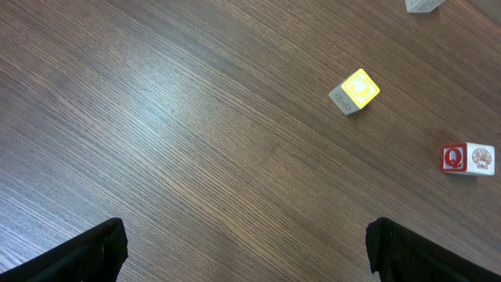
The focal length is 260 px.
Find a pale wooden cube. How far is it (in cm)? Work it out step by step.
Position in the image: (468, 157)
Edge pixels: (467, 174), (469, 143)
Apparent span = √((469 − 467)² + (174 − 143)²) = 31 px
Actual span ≈ 3.1 cm
Distance from the camera = focal length × actual span ÷ apparent span = 260 × 3.1 ÷ 31 = 26.0 cm
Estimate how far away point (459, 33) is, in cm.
30.2
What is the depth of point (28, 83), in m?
0.241
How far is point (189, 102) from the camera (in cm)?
25.6
